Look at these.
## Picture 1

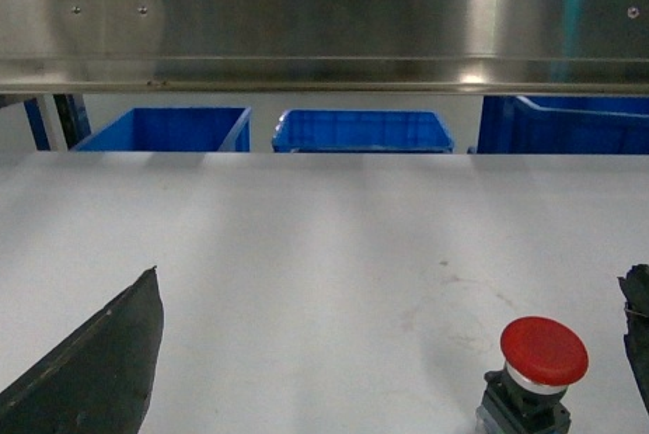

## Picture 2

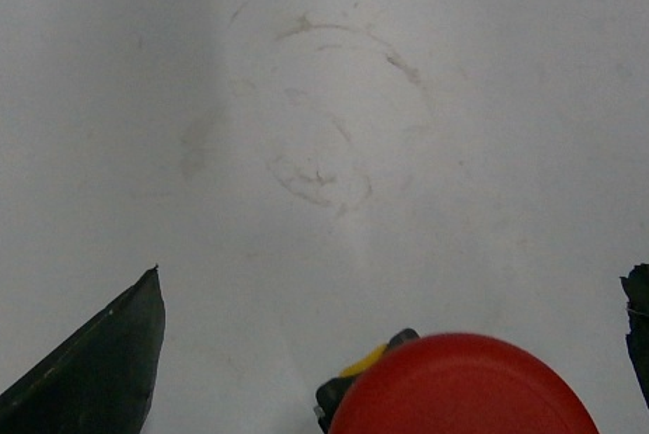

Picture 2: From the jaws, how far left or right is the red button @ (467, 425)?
0.8 cm to the right
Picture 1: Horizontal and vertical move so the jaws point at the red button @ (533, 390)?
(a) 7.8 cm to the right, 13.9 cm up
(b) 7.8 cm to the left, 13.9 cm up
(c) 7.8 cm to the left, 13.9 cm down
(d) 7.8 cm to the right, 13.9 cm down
(d) 7.8 cm to the right, 13.9 cm down
